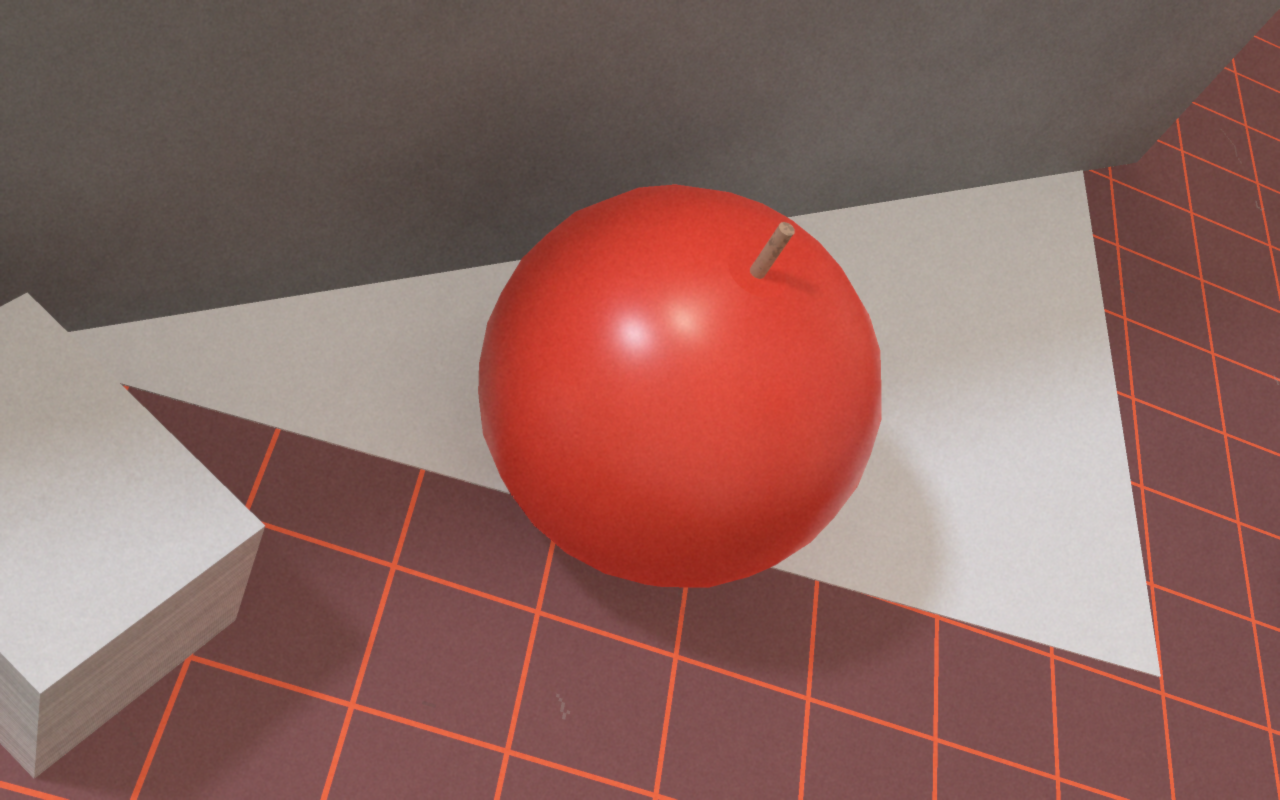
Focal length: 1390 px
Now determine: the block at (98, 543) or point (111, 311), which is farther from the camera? point (111, 311)
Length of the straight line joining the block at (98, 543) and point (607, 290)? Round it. 8 cm
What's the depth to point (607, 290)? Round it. 20 cm
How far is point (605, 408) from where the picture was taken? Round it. 20 cm
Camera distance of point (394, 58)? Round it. 21 cm
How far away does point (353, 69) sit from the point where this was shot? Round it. 21 cm
